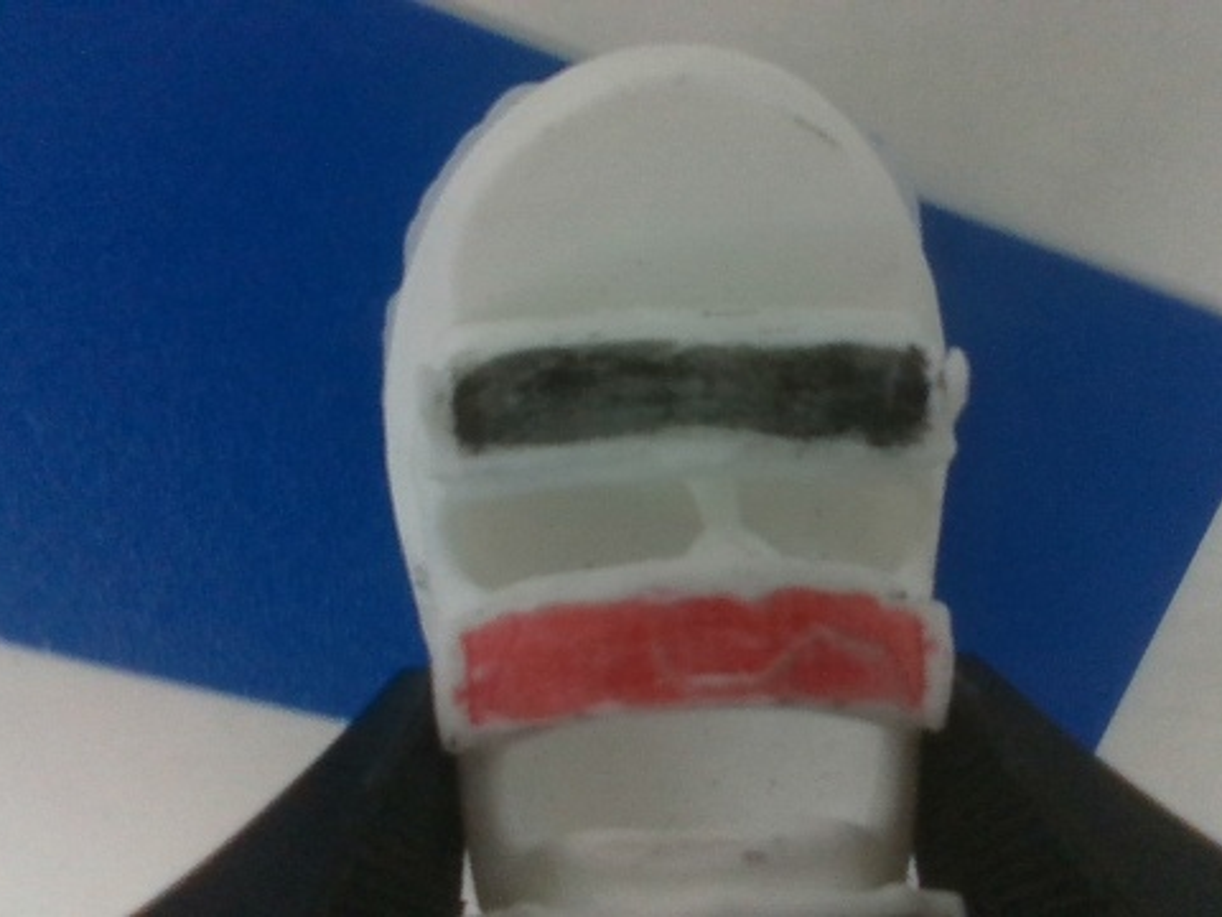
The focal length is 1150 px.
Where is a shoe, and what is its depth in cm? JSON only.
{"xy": [678, 485], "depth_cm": 10.2}
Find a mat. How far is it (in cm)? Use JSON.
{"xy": [118, 357], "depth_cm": 14.9}
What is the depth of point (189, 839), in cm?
17.2
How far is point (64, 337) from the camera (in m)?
0.15
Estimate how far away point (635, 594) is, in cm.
9.9
